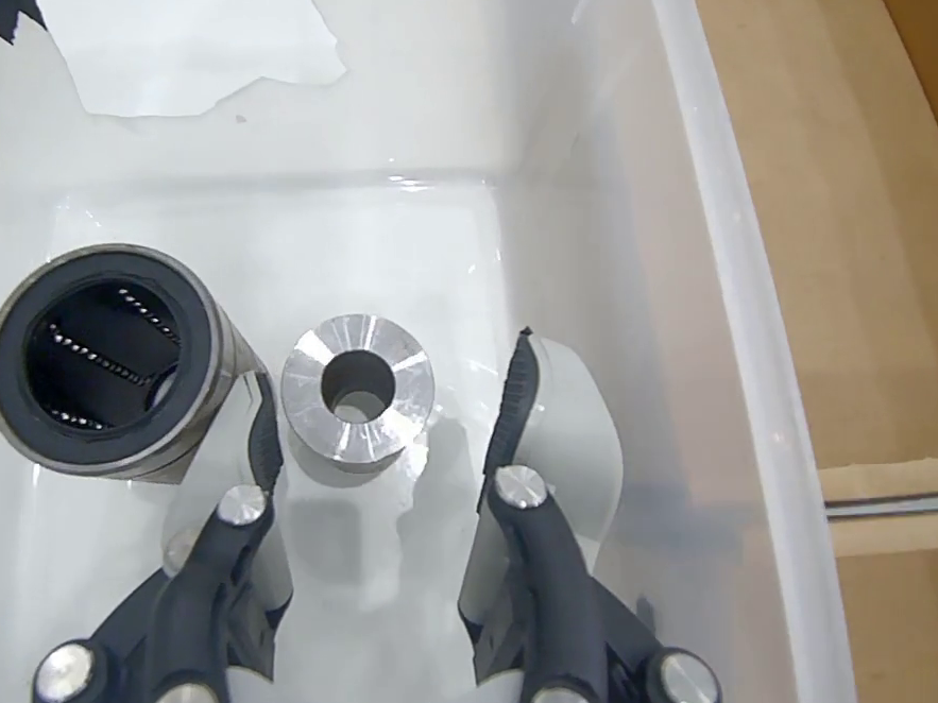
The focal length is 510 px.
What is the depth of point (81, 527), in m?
0.165
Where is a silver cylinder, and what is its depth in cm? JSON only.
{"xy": [113, 359], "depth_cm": 13.6}
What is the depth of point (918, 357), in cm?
18.6
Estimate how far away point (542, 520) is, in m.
0.083
